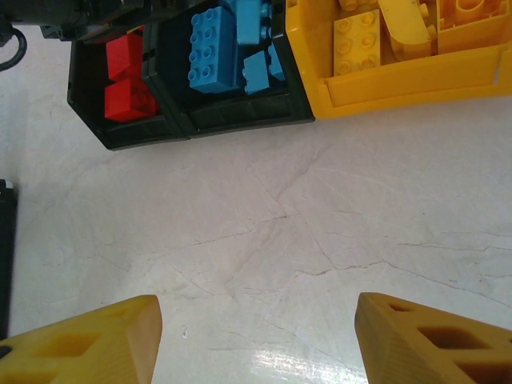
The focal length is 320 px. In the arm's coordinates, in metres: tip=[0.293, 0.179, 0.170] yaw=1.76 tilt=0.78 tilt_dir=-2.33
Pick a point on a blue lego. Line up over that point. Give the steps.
Blue lego: at (254, 72)
Going straight down, the gripper lands at: (366, 268)
Gap right in the picture ~ -0.068 m
Gap up in the picture ~ 0.155 m
Picture right, in the arm's axes = (cos(yaw), sin(yaw)) = (cos(1.76), sin(1.76)) = (-0.188, 0.982)
Picture up, in the arm's axes = (-sin(yaw), cos(yaw)) = (-0.982, -0.188)
Move = gap right * picture right + gap up * picture up = -0.068 * (-0.188, 0.982) + 0.155 * (-0.982, -0.188) = (-0.139, -0.096) m
Target = tip + move = (0.293, 0.179) + (-0.139, -0.096) = (0.154, 0.083) m
Length of the move = sqrt((-0.139)**2 + (-0.096)**2) = 0.169 m
Lined up before the move (within 0.02 m)? 0.169 >= 0.02, so no
